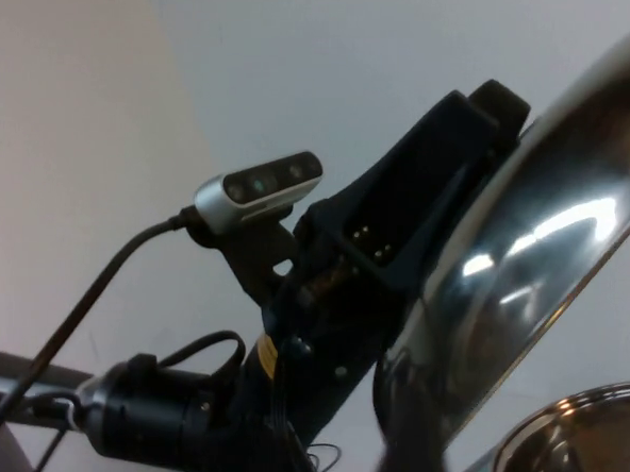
Where along the depth axis is the spot at [142, 179], counting from the camera, in m? No need to be exact.
roughly 1.02 metres
Tell me how far into the scene the spot at [186, 81] sits, measured from the camera. [m] No need to be exact.
roughly 1.04 metres
Give the depth of the spot at [198, 404] relative to the camera. [m] No need to be exact.
roughly 0.34 metres
What's the range from the camera to the spot at [198, 288], in m? No need to be exact.
roughly 1.01 metres
How far is the spot at [458, 44] from where the picture was taken, in m? No need to be exact.
roughly 0.81 metres
Please tell me the depth of the spot at [199, 452] as seen from the camera. [m] No need to be exact.
roughly 0.34 metres
Depth reading at the spot at [227, 83], in m? No need to be exact.
roughly 1.00 metres
Work out how far the spot at [186, 81] is from the spot at [458, 44]. [m] No need to be exact.
roughly 0.45 metres
